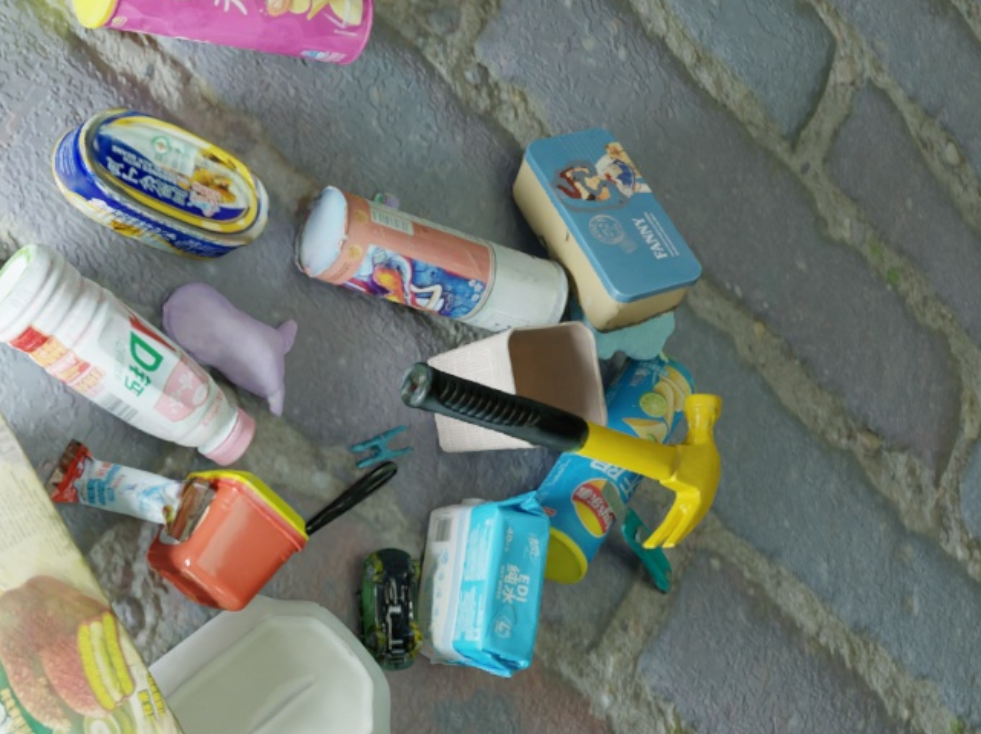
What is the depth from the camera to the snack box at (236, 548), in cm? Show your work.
Edge pixels: (266, 485), (178, 591)
Actual size across the view ≈ 9.3 cm
Apparent size = √((266 − 178)² + (591 − 485)²) = 138 px
Focal length ≈ 1400 px
Distance from the camera = focal length × actual size ÷ apparent size = 1400 × 9.3 ÷ 138 = 94.3 cm
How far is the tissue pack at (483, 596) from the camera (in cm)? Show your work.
Edge pixels: (527, 493), (504, 677)
Actual size across the view ≈ 14.2 cm
Apparent size = √((527 − 504)² + (677 − 493)²) = 185 px
Distance from the camera = focal length × actual size ÷ apparent size = 1400 × 14.2 ÷ 185 = 107.5 cm
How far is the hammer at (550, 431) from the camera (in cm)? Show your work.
Edge pixels: (401, 399), (714, 435)
Actual size across the view ≈ 23.1 cm
Apparent size = √((714 − 401)² + (435 − 399)²) = 315 px
Distance from the camera = focal length × actual size ÷ apparent size = 1400 × 23.1 ÷ 315 = 102.7 cm
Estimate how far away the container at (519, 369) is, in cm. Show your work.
Edge pixels: (435, 419), (603, 394)
Actual size across the view ≈ 13.2 cm
Apparent size = √((603 − 435)² + (419 − 394)²) = 170 px
Distance from the camera = focal length × actual size ÷ apparent size = 1400 × 13.2 ÷ 170 = 108.7 cm
